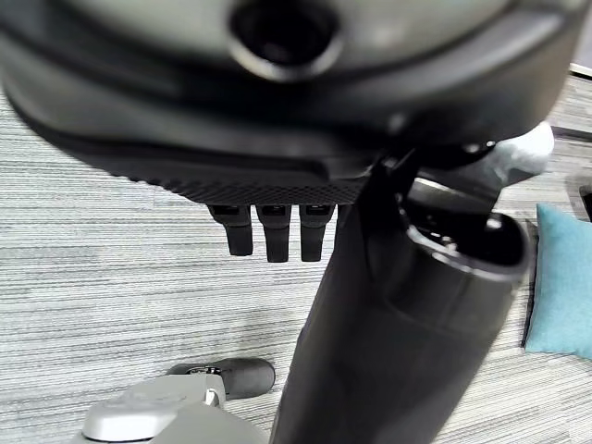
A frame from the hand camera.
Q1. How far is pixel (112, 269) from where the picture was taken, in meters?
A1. 0.563

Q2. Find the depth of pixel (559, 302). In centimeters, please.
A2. 72.6

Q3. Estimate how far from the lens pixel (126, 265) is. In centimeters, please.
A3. 56.9

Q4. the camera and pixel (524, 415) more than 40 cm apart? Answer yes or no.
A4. Yes.

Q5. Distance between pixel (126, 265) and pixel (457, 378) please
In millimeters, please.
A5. 648

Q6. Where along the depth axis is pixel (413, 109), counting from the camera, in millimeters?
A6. 54

